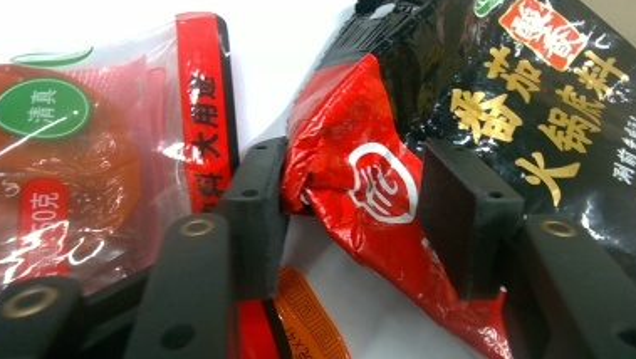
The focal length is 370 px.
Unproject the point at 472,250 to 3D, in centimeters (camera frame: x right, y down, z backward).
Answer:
(3.0, 1.4, -6.8)

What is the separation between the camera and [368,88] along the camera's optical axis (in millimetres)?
98

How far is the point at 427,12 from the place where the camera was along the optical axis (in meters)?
0.11

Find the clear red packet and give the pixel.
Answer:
[84,161]

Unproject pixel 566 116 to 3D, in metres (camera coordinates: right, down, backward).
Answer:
(0.085, -0.022, -0.121)

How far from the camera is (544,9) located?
5.29 inches

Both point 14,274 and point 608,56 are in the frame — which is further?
point 608,56

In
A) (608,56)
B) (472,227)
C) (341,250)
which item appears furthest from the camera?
(608,56)

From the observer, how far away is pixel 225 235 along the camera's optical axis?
0.205 feet

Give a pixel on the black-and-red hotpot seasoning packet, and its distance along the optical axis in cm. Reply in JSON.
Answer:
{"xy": [514, 128], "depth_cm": 11.8}

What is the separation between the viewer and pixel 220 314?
47mm

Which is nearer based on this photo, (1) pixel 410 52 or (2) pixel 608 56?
(1) pixel 410 52

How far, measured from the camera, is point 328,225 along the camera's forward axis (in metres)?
0.08

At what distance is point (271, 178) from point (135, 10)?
91 millimetres

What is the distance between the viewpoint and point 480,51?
0.13 m

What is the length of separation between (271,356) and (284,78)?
90 millimetres

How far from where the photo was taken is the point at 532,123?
0.12 m

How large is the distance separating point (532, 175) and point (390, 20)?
64 mm

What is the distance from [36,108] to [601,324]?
0.11 meters
